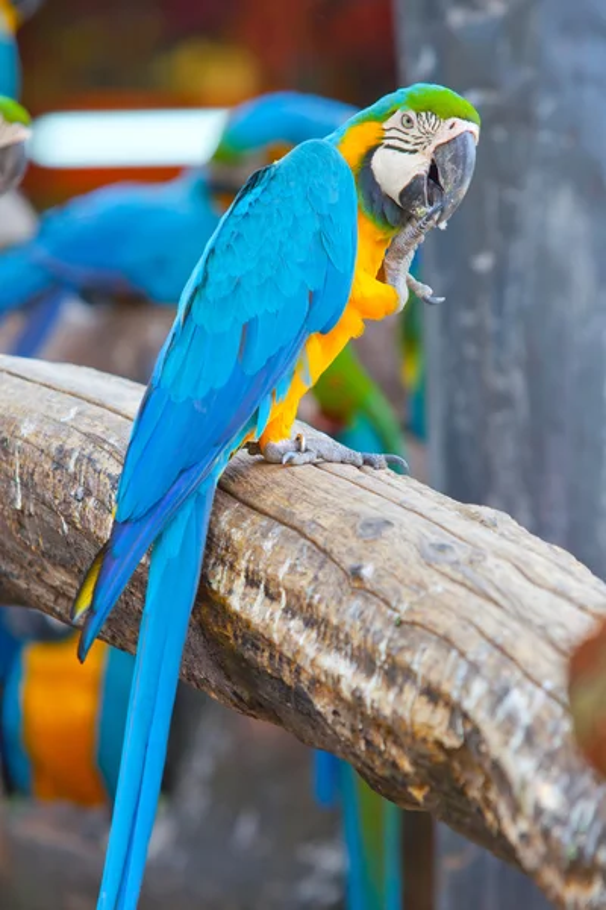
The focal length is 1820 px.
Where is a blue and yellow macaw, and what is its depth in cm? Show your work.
Pixel: (255, 382)
Endpoints: (103, 904), (400, 91)
Size in pixels = sqrt((400 - 103)^2 + (904 - 91)^2) = 866 px
True size: about 59.0 cm
Depth = focal length * true size / size in pixels = 1820 * 59.0 / 866 = 124.0 cm
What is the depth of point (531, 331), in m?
1.73
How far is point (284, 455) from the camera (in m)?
1.30
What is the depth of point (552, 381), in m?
1.73
